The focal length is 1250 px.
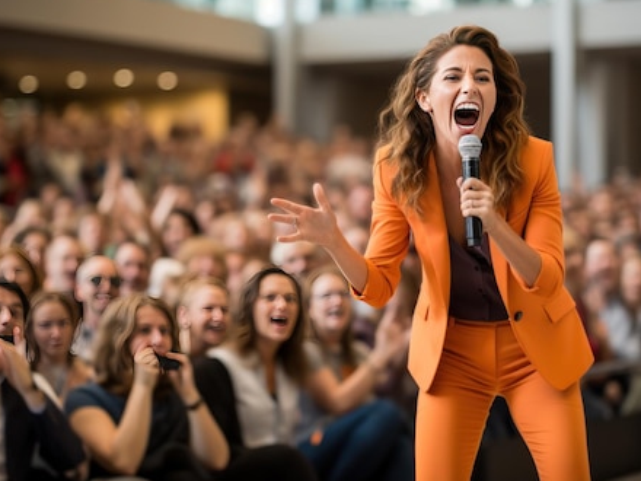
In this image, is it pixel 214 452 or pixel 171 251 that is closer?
pixel 214 452

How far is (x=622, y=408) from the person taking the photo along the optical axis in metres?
6.07

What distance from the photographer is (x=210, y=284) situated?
407 cm

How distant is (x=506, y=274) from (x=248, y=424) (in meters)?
1.95

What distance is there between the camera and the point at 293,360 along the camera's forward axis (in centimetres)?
455

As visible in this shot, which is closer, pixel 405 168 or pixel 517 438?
pixel 405 168

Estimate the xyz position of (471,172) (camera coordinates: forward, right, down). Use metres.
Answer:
(2.59, 0.31, -0.14)

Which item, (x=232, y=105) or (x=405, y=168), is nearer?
(x=405, y=168)

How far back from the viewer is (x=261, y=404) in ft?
14.6

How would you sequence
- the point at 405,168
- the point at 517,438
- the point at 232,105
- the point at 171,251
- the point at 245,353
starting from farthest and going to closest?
1. the point at 232,105
2. the point at 171,251
3. the point at 517,438
4. the point at 245,353
5. the point at 405,168

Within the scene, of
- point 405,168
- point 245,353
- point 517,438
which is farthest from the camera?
point 517,438

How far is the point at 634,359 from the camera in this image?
623cm

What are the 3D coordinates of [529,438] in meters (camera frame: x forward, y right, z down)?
(2.80, 0.47, 0.44)

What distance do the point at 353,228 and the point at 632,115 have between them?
1146 centimetres

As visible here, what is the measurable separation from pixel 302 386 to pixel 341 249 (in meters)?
2.03

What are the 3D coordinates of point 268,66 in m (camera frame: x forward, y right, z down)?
(17.61, -0.73, -2.45)

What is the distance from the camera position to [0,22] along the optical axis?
13.0 meters

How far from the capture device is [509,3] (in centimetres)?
1578

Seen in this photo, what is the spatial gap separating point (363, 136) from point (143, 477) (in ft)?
49.9

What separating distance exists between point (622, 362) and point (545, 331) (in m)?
3.32

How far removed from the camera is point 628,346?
6.54 m

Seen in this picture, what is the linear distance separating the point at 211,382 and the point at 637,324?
10.3 ft

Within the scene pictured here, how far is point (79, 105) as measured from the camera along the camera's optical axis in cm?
2035
